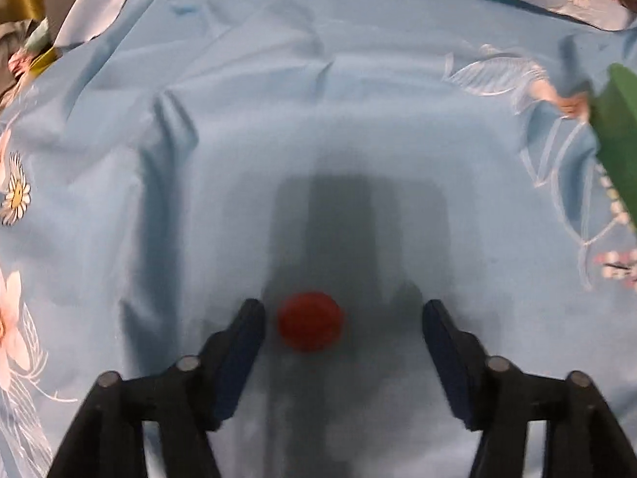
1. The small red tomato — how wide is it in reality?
Looks like 2.6 centimetres.
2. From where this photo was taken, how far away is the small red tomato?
Close to 11.2 centimetres.
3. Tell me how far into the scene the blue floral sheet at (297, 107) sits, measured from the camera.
Looks like 17.3 centimetres.
